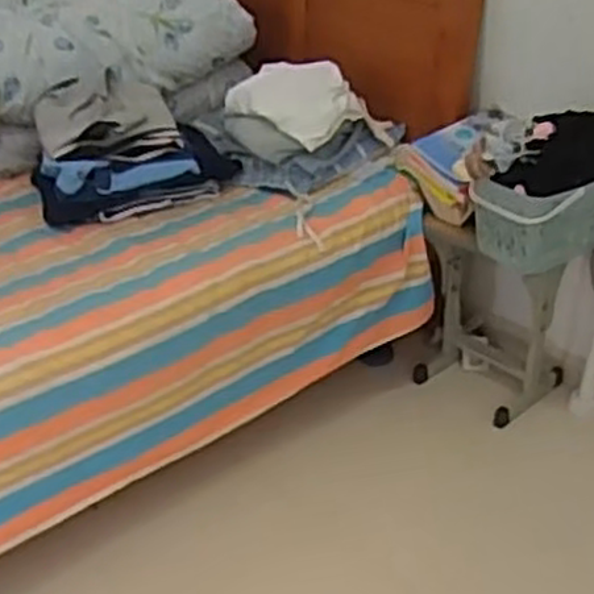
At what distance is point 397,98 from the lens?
2.409 metres

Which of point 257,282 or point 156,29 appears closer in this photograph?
point 257,282

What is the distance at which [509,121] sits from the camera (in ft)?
6.358

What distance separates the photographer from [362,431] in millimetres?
2379

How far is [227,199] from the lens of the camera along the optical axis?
7.641 feet

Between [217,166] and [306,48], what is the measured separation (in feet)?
1.798

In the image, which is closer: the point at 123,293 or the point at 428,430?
the point at 123,293

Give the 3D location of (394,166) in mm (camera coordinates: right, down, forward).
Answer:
(242, -314, 2259)

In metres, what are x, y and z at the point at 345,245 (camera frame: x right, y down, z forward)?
(0.114, -0.114, 2.102)

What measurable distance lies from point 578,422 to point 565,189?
2.307 feet

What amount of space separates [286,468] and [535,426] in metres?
0.659

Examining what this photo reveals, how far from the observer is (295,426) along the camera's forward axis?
2.339m

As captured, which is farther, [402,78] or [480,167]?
[402,78]

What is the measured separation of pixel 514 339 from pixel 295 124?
80.1 centimetres

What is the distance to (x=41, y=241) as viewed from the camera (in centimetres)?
214.8

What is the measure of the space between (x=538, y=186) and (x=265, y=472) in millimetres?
990

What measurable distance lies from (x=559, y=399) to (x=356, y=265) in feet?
2.155

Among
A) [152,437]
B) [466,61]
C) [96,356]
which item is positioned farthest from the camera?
[466,61]

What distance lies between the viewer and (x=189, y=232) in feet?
7.143

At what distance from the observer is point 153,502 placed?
2.103 m

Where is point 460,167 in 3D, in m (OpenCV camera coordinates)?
(0.334, -0.260, 1.865)

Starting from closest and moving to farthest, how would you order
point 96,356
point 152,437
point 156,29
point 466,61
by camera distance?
point 96,356
point 152,437
point 466,61
point 156,29

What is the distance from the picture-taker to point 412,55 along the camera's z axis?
91.81 inches
